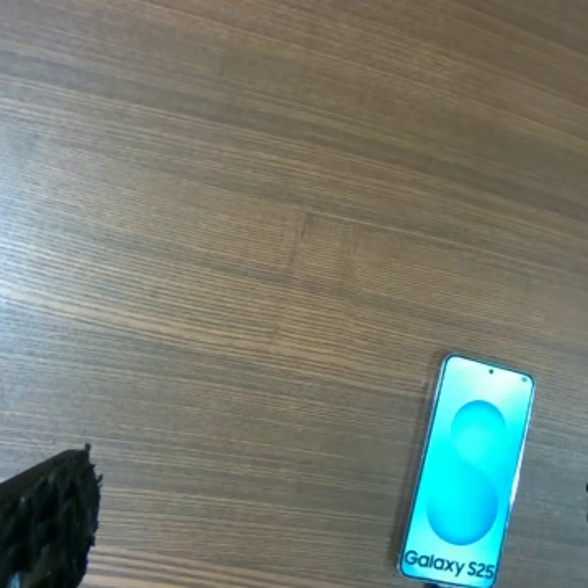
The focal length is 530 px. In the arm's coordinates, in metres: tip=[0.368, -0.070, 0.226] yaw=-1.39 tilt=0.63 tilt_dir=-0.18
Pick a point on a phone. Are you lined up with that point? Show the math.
Phone: pixel (485, 392)
Spot straight below the gripper: (253, 398)
Offset right in the image ≈ 0.154 m
Offset up in the image ≈ 0.004 m
Image right, in the arm's axes = (cos(yaw), sin(yaw)) = (cos(-1.39), sin(-1.39)) = (0.180, -0.984)
Image up, in the arm's axes = (-sin(yaw), cos(yaw)) = (0.984, 0.180)
Move = offset right × image right + offset up × image up = 0.154 × (0.180, -0.984) + 0.004 × (0.984, 0.180) = (0.032, -0.151) m
New position = tip + move = (0.368, -0.070) + (0.032, -0.151) = (0.400, -0.221) m
Distance to move = √(0.032² + (-0.151)²) = 0.154 m
Lined up (within 0.02 m)? 0.154 ≥ 0.02, so no
